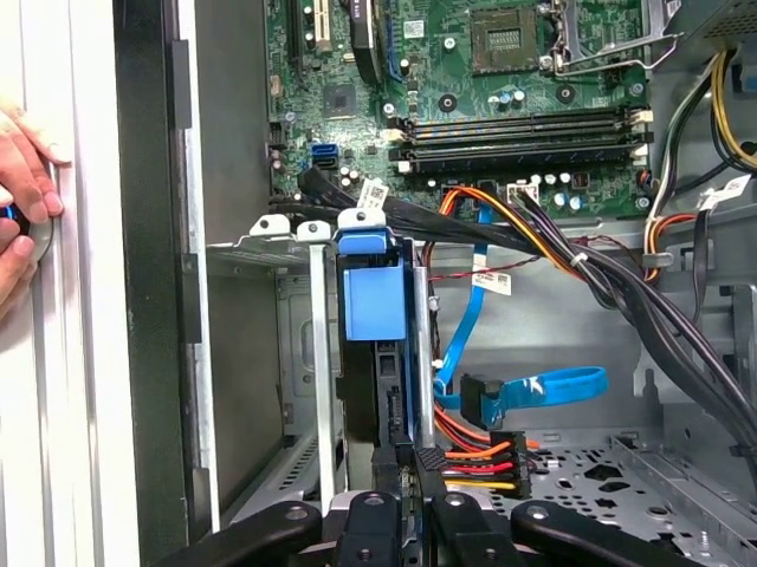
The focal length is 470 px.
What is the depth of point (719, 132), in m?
0.268
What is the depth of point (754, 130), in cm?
29.9
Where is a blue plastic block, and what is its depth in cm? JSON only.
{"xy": [374, 289], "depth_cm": 17.1}
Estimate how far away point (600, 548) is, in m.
0.090
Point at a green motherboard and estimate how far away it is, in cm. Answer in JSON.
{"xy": [461, 59], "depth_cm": 30.7}
